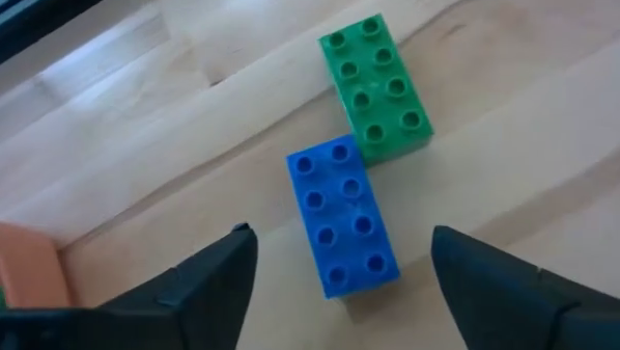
Locate a blue block and estimate the distance from the camera (mm).
(x=342, y=219), 139 mm
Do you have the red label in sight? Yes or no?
No.
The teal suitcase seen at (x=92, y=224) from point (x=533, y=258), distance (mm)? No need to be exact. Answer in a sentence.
I don't see the teal suitcase anywhere in the frame.
For this photo, is point (x=353, y=226) or point (x=511, y=24) closer to the camera? Tell me briefly.
Point (x=353, y=226) is closest.
What's the camera's distance to point (x=84, y=237) (mm)? No need to be exact. Tell me briefly.
Point (x=84, y=237) sits about 183 mm away.
